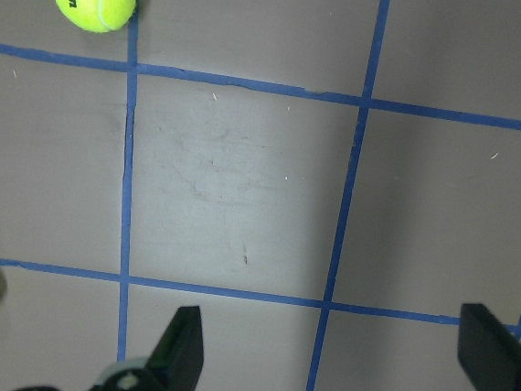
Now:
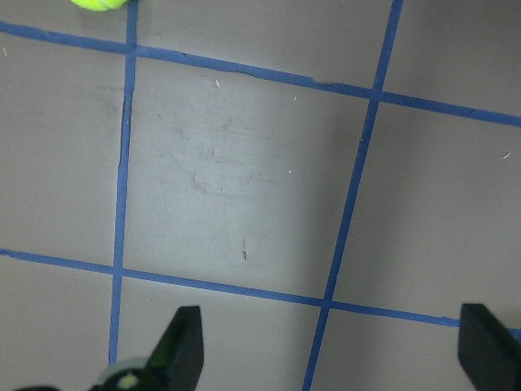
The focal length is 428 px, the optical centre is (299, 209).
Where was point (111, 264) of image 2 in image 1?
[117, 272]
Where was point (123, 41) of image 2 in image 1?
[125, 60]
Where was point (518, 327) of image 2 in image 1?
[516, 323]
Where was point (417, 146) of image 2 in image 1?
[407, 150]
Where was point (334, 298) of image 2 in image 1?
[333, 300]
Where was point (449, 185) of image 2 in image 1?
[440, 186]
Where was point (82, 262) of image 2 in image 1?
[90, 271]
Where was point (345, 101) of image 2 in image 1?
[337, 108]
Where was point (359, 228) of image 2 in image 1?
[355, 230]
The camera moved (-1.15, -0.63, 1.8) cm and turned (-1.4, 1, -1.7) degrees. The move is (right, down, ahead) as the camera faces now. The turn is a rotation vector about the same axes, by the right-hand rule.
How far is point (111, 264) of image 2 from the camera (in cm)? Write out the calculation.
Same point in image 1: (117, 272)
Lens distortion: small
Without the rotation = (117, 272) rotated by (1.4, -1, 1.7) degrees = (107, 256)
Disparity in y = 256 - 264 = -8 px, too small to triangulate
Estimated depth ~ 47.8 cm
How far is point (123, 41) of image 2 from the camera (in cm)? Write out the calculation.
Same point in image 1: (125, 60)
Lens distortion: small
Without the rotation = (125, 60) rotated by (1.4, -1, 1.7) degrees = (119, 42)
Disparity in x = 119 - 123 = -4 px, too small to triangulate
Estimated depth ~ 40.5 cm
